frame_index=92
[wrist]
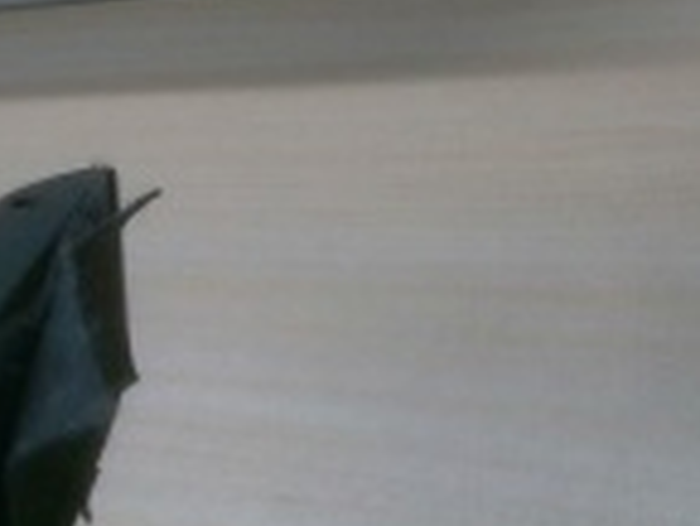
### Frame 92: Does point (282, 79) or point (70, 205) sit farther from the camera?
point (282, 79)

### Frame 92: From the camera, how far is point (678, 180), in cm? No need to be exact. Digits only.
18

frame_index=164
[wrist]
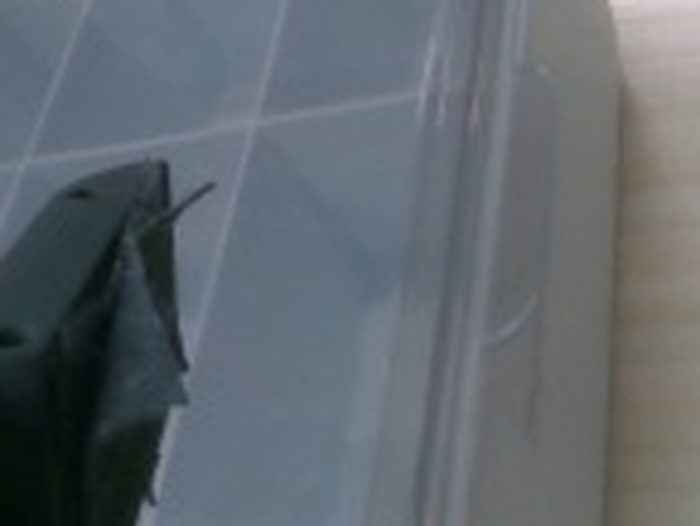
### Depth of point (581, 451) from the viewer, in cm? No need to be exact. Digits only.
19

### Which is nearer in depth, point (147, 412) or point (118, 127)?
point (147, 412)

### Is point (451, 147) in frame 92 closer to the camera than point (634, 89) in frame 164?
yes

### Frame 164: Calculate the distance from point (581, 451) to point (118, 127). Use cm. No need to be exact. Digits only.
12

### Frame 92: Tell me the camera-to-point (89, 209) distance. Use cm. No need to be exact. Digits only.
9

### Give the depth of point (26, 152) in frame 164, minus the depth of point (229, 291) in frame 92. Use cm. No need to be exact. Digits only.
4

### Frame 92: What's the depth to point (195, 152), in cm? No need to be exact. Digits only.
23

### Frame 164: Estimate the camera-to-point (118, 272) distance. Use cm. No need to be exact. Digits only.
8

